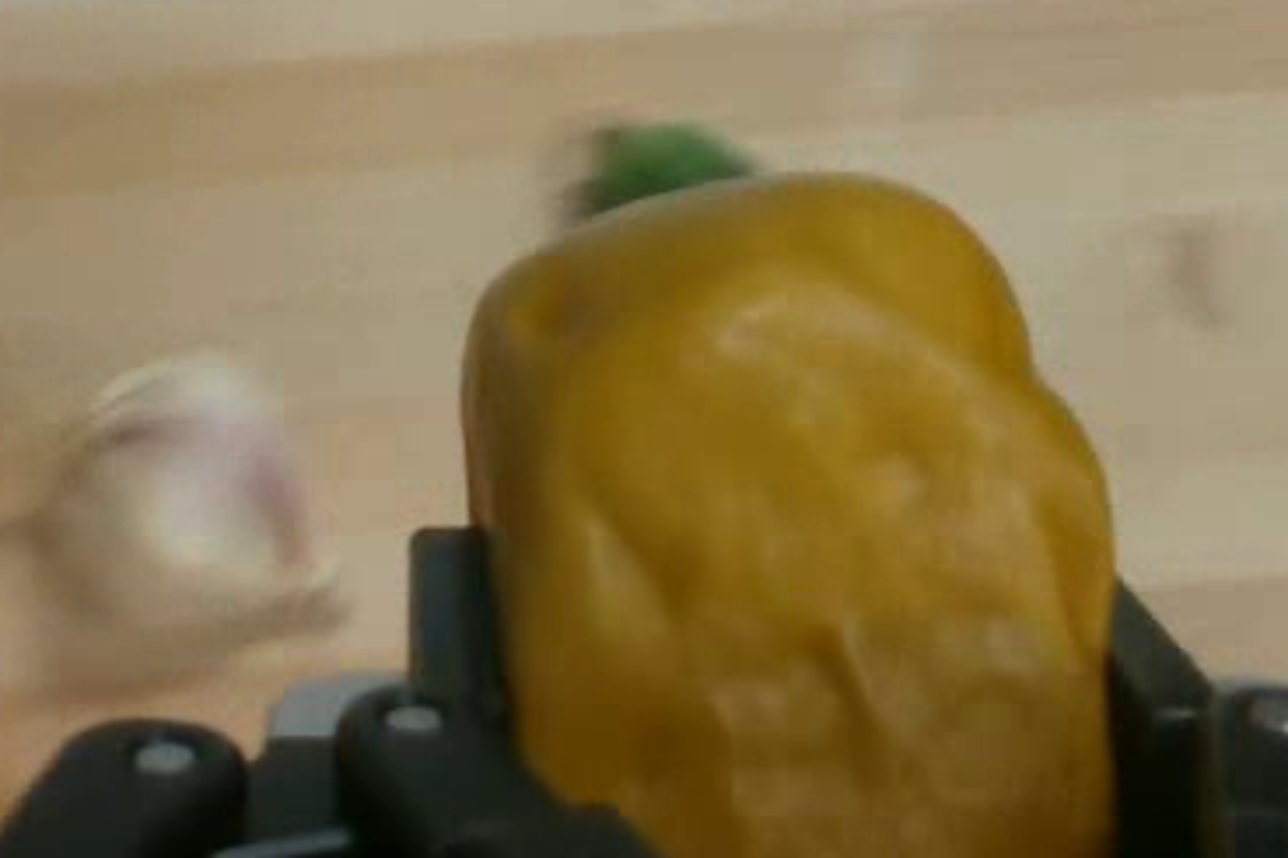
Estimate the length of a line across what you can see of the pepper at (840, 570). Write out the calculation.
Real size: about 4.3 cm
Edges: (498, 570), (1114, 570)
Apparent size = 1114 - 498 = 616 px
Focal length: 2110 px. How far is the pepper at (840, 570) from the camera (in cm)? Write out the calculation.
Depth = focal length * real size / apparent size = 2110 * 4.3 / 616 = 14.7 cm
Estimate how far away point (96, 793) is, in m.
0.124
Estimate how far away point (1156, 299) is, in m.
0.411
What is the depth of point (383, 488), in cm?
40.0
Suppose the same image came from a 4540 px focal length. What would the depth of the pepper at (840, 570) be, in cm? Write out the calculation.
Depth = focal length * real size / apparent size = 4540 * 4.3 / 616 = 31.7 cm
